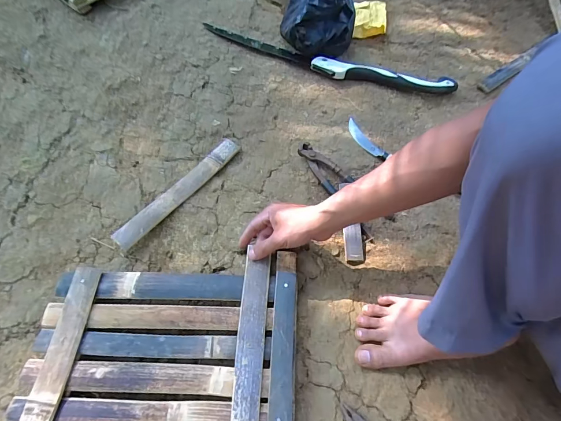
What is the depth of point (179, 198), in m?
0.586
